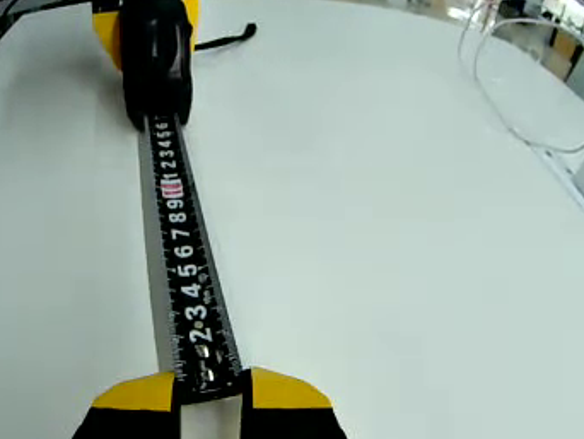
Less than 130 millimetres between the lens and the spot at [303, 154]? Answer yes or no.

No

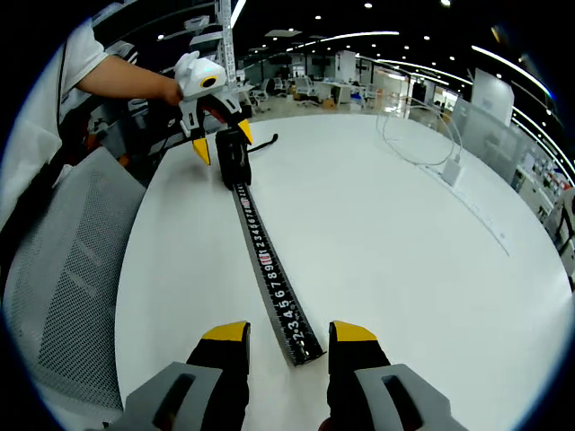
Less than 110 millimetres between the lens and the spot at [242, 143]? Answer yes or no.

No

